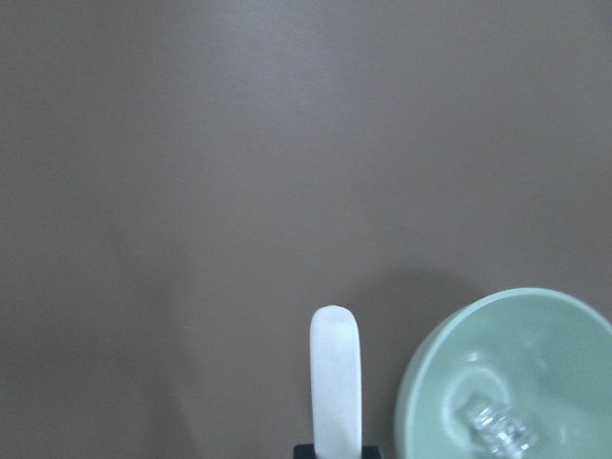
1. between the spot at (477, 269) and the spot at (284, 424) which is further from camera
Farther: the spot at (477, 269)
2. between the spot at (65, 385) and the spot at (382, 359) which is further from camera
Farther: the spot at (382, 359)
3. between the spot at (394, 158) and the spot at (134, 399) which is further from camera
Farther: the spot at (394, 158)
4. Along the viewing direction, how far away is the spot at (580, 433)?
It's roughly 237 mm from the lens.
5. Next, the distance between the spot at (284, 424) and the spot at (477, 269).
Roughly 150 mm.
